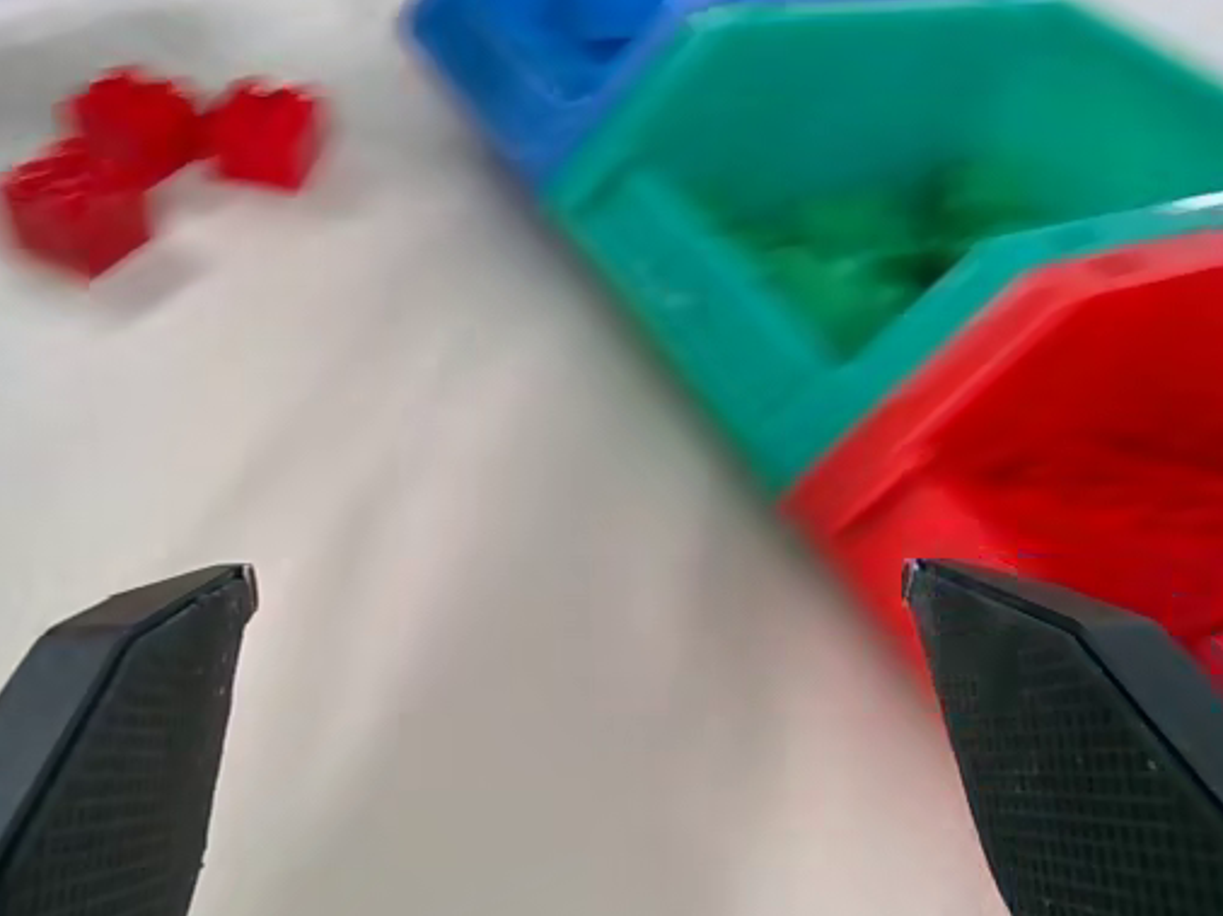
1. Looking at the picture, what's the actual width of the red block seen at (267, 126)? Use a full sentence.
The red block seen at (267, 126) is approximately 1.4 in in width.
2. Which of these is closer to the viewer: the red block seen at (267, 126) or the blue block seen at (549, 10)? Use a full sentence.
Of the two, the red block seen at (267, 126) and the blue block seen at (549, 10), the one nearest the camera is the red block.
